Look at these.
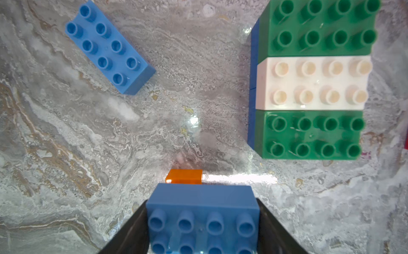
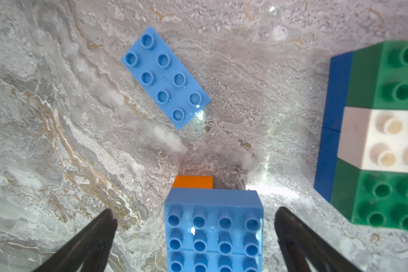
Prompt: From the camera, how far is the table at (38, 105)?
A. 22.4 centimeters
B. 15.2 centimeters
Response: B.

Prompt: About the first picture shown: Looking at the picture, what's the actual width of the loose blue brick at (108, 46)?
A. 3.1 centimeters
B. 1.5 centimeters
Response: A.

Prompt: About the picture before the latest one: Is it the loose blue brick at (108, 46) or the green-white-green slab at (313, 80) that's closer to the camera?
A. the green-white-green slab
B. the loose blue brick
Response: A.

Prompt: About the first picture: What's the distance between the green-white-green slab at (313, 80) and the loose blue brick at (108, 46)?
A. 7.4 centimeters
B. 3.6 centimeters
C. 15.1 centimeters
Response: C.

